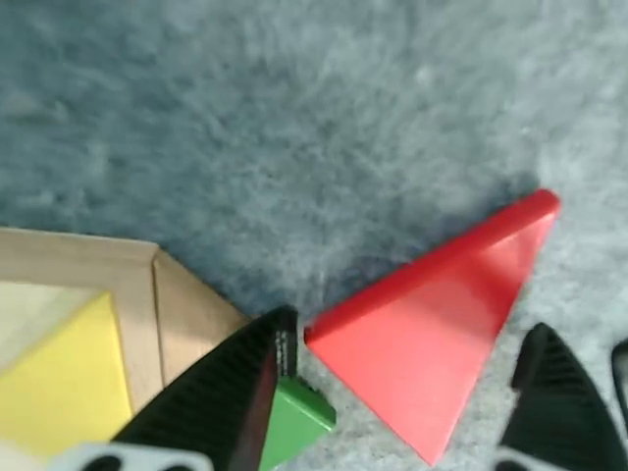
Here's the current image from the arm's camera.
<question>distance camera the green square seen at (294,421)
I need it in cm. A rough figure will do.</question>
<answer>13 cm</answer>
<question>Tell me the distance between the camera and the red triangle seen at (441,329). I need it in cm. A rough figure will do.</question>
<answer>11 cm</answer>
<question>Is pixel (346,420) nearer the camera than pixel (371,253), or is it the reverse?</question>
<answer>pixel (371,253)</answer>
